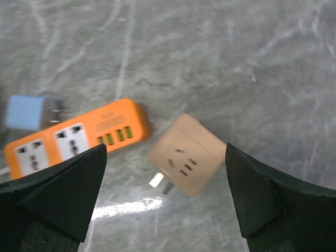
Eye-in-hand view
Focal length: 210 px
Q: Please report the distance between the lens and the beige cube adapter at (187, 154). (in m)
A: Depth: 0.183 meters.
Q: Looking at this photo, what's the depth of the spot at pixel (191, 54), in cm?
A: Around 24.7 centimeters.
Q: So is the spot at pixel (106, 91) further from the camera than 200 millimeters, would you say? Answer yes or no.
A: yes
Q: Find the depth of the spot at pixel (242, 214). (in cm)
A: The spot at pixel (242, 214) sits about 11.3 centimeters away.
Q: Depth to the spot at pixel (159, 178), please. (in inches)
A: Roughly 9.5 inches from the viewpoint.
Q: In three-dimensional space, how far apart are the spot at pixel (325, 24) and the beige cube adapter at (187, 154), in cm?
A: I'd say 22.0 centimeters.
